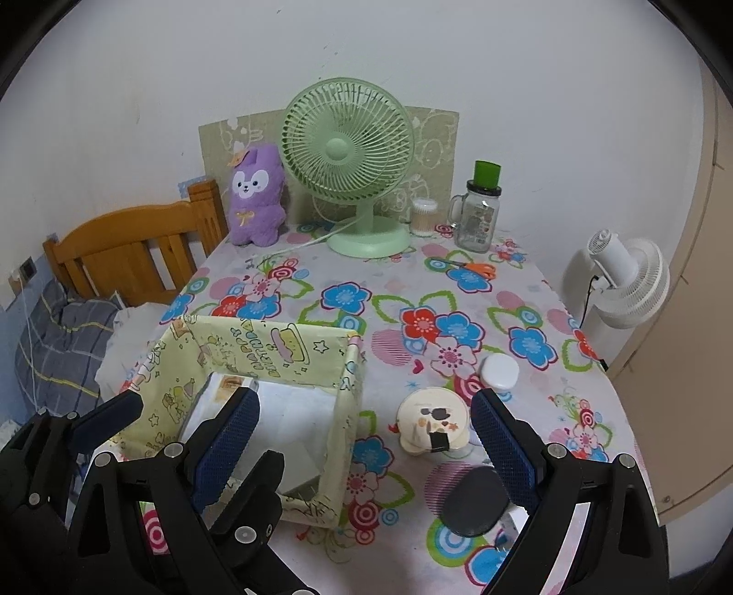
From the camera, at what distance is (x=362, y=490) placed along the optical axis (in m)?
0.222

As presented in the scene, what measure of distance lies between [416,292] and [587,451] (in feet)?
1.132

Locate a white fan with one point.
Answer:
(628, 284)

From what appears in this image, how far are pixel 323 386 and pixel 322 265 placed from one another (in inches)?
10.88

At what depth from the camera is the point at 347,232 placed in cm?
56.0

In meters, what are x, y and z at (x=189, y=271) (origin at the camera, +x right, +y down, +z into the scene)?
(-0.507, -0.121, 0.700)

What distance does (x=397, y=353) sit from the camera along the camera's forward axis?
0.345 m

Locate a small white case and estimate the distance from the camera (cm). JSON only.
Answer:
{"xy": [499, 370], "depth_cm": 30.2}

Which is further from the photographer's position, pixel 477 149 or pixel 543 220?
pixel 543 220

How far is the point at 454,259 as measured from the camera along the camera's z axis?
0.526 meters

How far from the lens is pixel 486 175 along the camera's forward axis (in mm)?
449

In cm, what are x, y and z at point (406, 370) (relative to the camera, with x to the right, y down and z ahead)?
(5.0, 6.8, 32.9)

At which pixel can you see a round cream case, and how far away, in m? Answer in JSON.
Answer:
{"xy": [433, 420], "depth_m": 0.263}

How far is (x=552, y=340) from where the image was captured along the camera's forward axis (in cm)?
35.7

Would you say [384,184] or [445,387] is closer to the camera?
[445,387]

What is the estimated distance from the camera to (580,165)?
50.9 cm

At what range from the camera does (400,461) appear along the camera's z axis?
0.802 ft

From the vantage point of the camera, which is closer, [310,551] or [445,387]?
[310,551]

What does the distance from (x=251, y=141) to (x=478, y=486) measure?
2.374ft

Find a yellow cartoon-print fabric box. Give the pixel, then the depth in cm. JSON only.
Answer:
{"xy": [275, 348], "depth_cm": 26.0}

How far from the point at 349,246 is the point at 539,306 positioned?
366 millimetres
